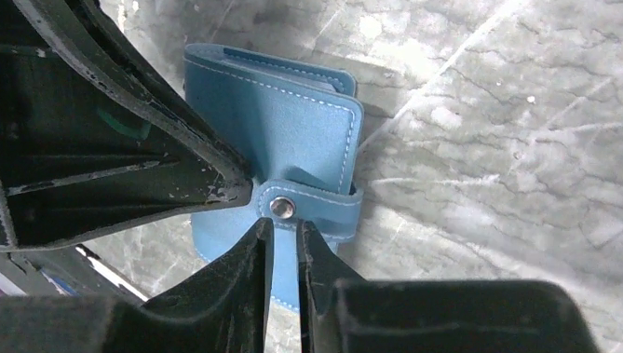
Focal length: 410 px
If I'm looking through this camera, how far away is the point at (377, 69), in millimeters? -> approximately 141 millimeters
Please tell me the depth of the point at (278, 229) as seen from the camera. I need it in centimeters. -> approximately 16.1 centimeters
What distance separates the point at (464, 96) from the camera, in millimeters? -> approximately 132 millimeters
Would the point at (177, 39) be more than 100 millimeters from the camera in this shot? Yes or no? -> yes
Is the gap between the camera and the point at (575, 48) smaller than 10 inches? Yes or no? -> yes
